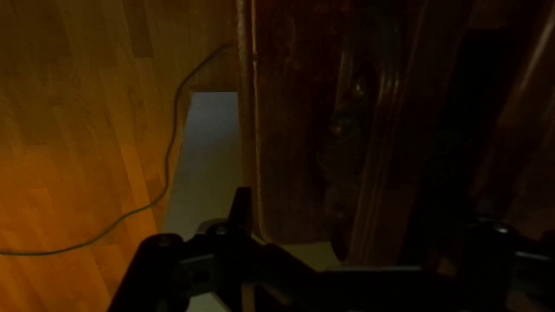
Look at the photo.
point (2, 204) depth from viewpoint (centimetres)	117.2
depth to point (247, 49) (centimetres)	20.0
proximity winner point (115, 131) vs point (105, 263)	point (115, 131)
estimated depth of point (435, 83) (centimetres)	13.1
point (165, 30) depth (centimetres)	94.1
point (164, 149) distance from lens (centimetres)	115.2
